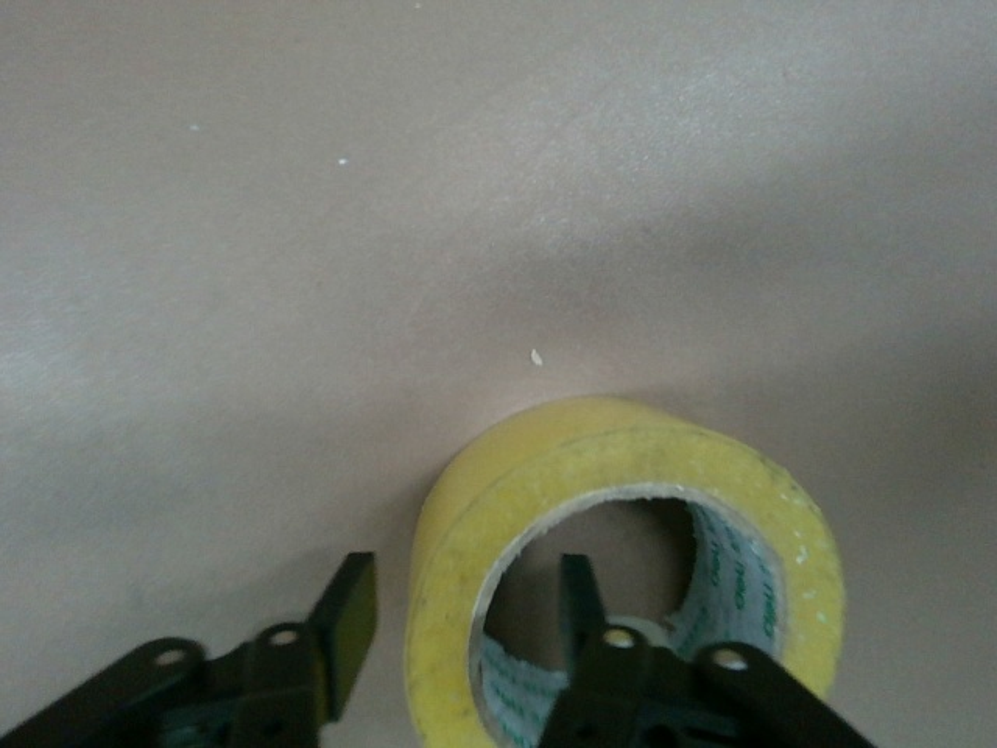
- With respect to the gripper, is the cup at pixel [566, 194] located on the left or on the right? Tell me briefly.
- I can't tell, because I don't see any cup.
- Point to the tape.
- [623, 476]
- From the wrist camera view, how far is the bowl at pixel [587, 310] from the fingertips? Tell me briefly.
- I can't find the bowl in this picture.
